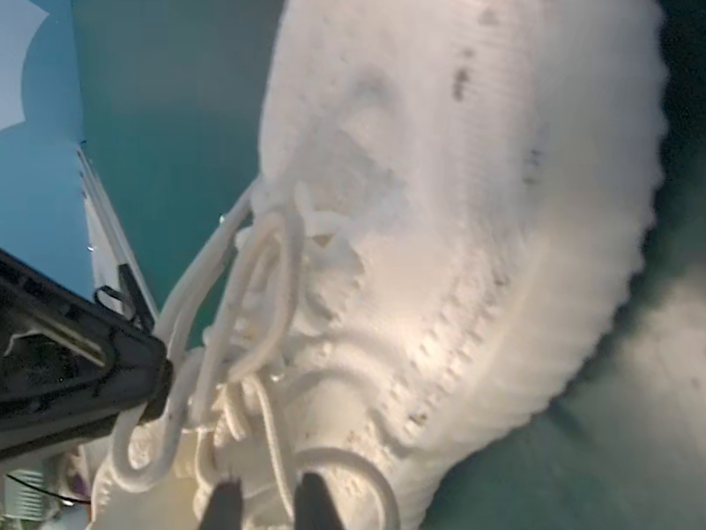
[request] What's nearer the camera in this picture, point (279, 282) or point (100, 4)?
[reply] In this photo, of point (279, 282) and point (100, 4), the one closer to the camera is point (279, 282).
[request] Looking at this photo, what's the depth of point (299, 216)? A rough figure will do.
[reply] Point (299, 216) sits 6 inches from the camera.
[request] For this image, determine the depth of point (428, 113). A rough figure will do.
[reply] In this image, the depth of point (428, 113) is roughly 4 inches.
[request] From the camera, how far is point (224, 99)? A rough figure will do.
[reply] The camera is separated from point (224, 99) by 11 inches.
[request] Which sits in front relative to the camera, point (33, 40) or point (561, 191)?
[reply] Of point (33, 40) and point (561, 191), the lower depth value goes to point (561, 191).
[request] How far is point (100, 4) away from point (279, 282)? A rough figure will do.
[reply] Point (100, 4) and point (279, 282) are 16 inches apart.
